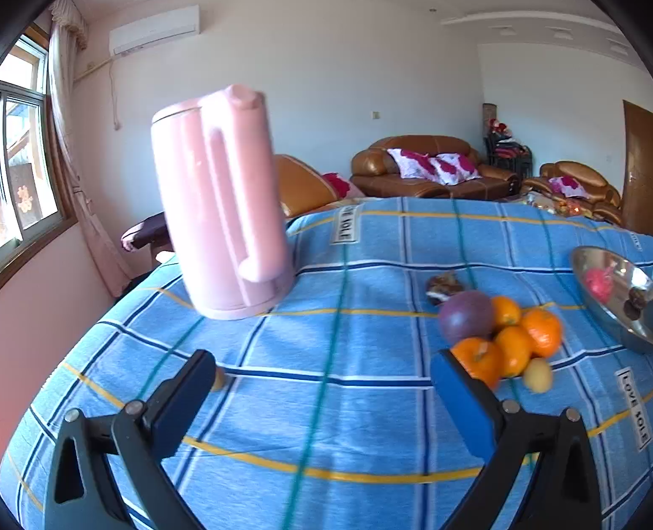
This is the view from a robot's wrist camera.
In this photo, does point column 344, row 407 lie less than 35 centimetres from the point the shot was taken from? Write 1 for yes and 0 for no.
1
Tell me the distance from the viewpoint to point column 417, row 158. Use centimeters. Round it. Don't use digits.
two hundred twenty-four centimetres
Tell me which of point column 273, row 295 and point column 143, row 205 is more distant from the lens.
point column 143, row 205
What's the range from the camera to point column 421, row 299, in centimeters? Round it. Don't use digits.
twenty-six centimetres
